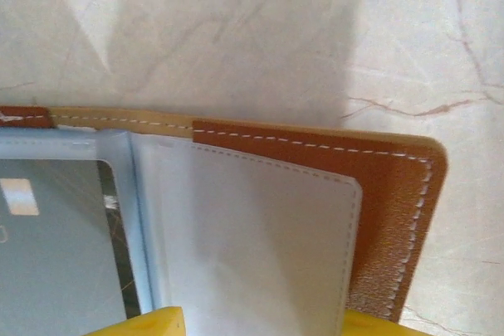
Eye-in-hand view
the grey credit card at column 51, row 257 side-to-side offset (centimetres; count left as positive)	+5.9
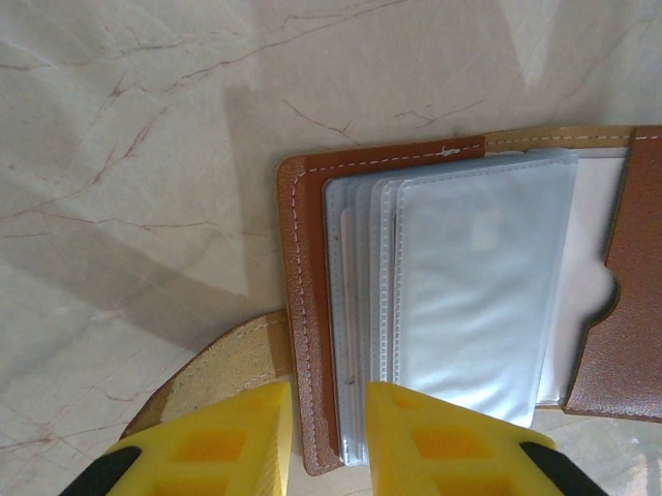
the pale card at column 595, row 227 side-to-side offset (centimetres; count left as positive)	-8.1
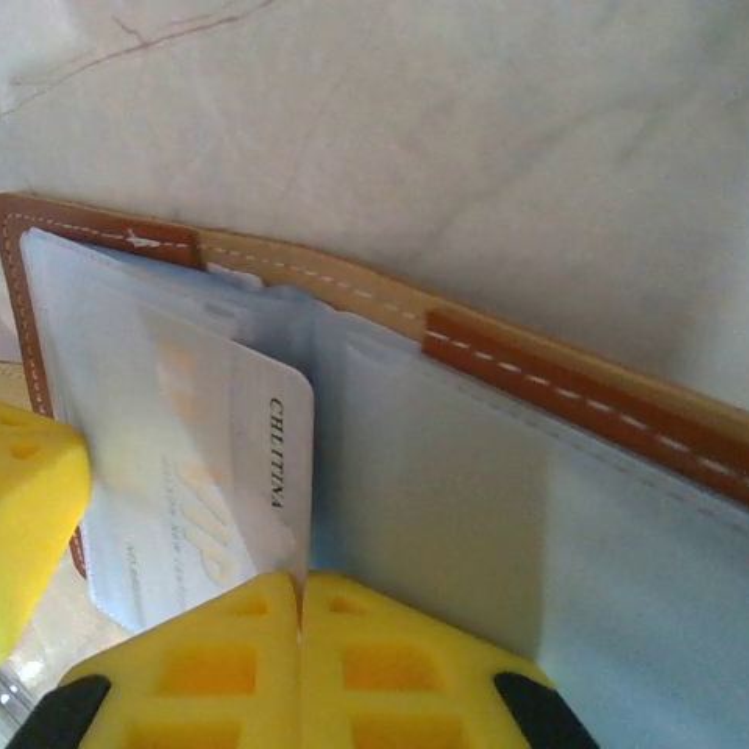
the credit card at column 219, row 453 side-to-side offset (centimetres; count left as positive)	+1.2
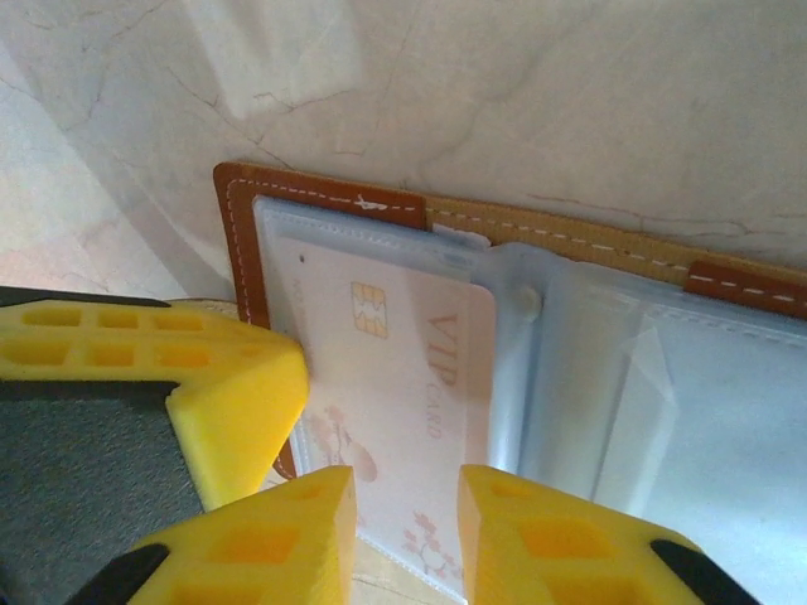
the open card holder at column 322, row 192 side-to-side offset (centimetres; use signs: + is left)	+1.7
